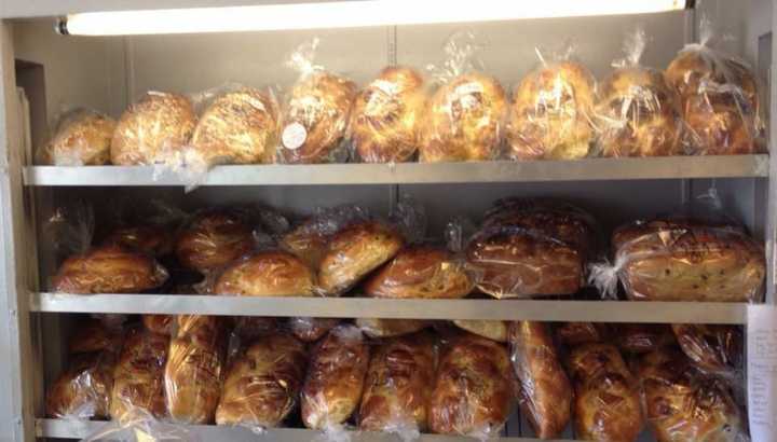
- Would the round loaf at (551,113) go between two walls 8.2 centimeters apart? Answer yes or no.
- No
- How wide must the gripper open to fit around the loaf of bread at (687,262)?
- It measures about 15 centimeters.
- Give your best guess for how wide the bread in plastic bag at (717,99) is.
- I'd say 15 centimeters.
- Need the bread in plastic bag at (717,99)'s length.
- Somewhere around 26 centimeters.
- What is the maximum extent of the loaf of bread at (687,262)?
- 29 centimeters or so.
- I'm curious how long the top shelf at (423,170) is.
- Around 141 centimeters long.
